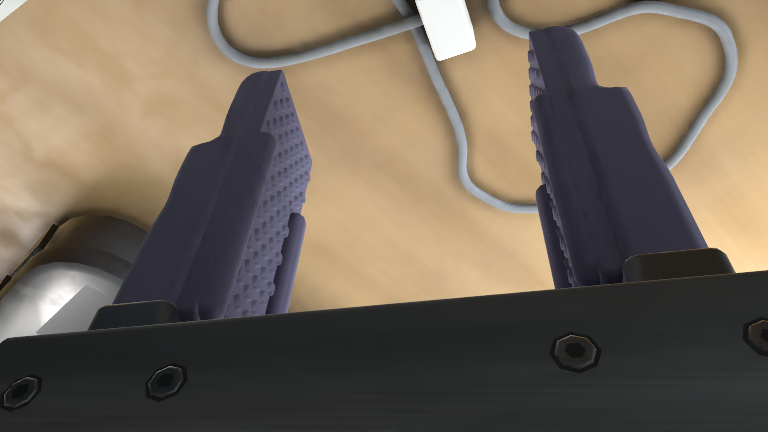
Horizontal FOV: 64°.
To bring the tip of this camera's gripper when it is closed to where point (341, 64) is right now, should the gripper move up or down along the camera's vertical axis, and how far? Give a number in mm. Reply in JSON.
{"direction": "up", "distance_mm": 44}

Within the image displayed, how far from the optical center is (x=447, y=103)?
29.8 cm

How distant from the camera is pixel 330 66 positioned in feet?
0.964

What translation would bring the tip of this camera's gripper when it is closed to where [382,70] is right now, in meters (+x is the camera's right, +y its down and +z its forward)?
(-0.007, -0.041, 0.143)

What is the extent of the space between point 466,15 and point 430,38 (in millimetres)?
17

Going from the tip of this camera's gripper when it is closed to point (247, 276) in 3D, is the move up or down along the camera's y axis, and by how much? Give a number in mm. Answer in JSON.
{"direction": "down", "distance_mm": 39}

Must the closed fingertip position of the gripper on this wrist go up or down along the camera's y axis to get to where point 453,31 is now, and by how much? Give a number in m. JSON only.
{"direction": "up", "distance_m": 0.049}

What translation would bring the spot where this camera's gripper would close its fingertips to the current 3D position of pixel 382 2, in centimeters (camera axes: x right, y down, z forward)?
(-0.7, -6.6, 12.2)

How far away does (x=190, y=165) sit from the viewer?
119 mm

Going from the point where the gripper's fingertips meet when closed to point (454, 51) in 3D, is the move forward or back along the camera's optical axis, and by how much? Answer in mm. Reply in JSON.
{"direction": "forward", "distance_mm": 112}

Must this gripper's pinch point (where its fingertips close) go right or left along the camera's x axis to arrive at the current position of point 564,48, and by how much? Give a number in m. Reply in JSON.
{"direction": "right", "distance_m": 0.030}

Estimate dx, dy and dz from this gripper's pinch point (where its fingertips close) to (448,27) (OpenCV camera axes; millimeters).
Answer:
(20, -50, 105)

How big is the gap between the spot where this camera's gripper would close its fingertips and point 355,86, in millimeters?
155

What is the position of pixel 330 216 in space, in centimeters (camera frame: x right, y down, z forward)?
(-3.1, 0.0, 35.5)

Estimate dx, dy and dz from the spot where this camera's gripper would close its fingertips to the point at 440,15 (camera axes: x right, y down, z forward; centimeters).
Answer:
(1.6, -5.4, 10.2)

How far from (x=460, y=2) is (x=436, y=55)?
0.024 metres

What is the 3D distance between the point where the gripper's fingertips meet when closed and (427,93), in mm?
154

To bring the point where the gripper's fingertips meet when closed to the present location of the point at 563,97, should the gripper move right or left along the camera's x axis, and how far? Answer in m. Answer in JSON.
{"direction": "right", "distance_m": 0.026}

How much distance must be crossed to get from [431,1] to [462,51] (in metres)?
0.026

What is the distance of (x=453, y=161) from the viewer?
12.84 inches
